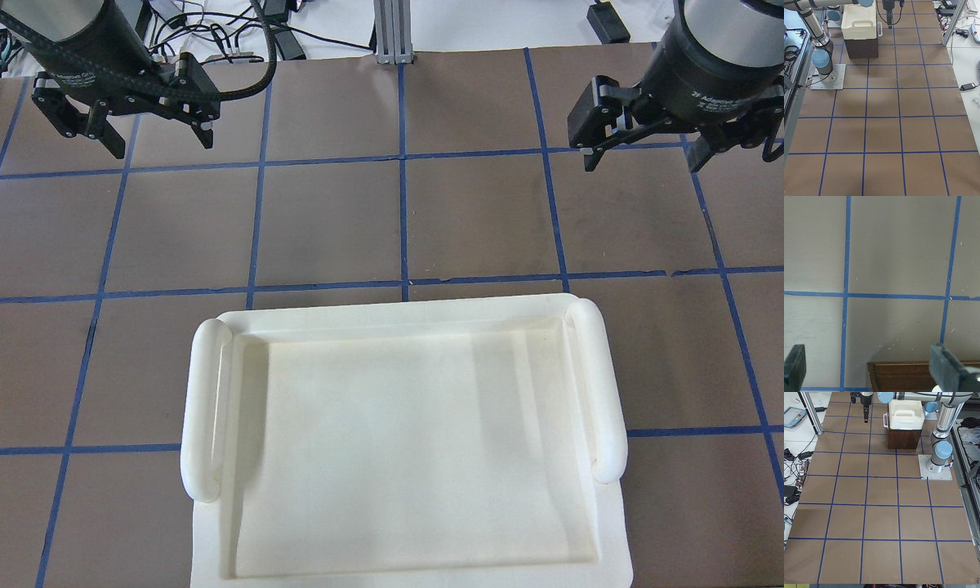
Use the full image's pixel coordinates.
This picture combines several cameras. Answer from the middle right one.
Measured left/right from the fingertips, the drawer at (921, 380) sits 12.3 centimeters to the right.
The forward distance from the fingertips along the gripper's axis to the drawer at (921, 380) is 23.5 centimeters.
